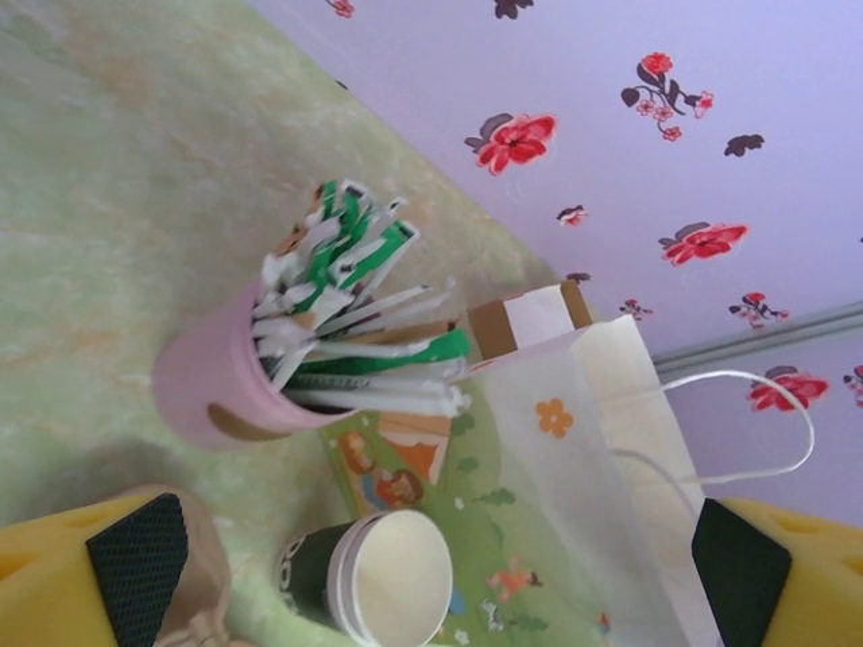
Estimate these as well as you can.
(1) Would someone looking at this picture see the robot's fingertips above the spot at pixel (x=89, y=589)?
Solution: Yes.
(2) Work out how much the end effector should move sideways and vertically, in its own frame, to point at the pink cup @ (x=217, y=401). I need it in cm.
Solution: The gripper should go 14.0 cm to the left and 13.3 cm down.
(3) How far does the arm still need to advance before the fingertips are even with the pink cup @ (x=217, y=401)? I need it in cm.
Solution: Something like 19.6 cm.
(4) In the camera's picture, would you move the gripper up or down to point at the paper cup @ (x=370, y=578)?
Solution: Looks like down.
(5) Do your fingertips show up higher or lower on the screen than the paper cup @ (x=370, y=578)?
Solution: In the picture, the fingertips appear higher than the paper cup @ (x=370, y=578).
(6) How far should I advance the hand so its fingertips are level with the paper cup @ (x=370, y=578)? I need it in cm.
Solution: 20.3 cm ahead.
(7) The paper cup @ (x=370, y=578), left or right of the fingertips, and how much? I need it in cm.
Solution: 5.5 cm to the left, roughly.
